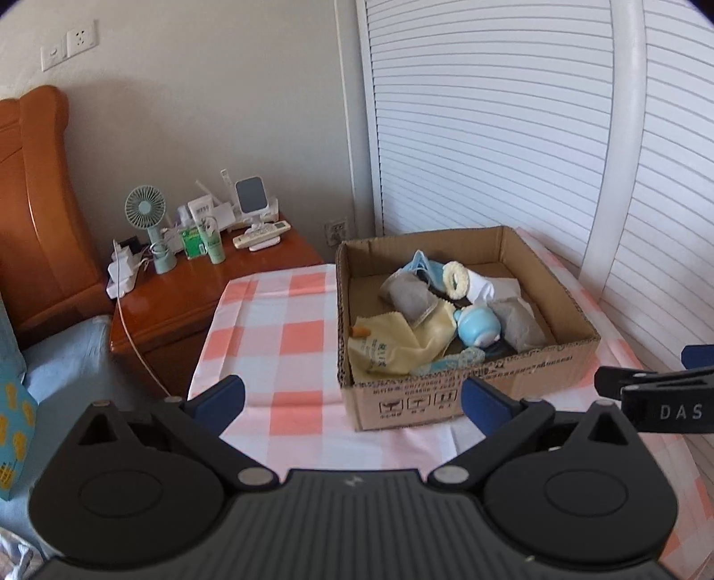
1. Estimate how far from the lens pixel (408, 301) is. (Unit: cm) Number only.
38.0
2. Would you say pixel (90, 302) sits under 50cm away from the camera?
nope
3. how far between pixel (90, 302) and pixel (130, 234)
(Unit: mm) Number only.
261
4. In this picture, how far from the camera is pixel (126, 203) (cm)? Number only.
60.2
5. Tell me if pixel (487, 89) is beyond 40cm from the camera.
yep
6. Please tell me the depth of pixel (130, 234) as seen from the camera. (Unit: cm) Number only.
79.0
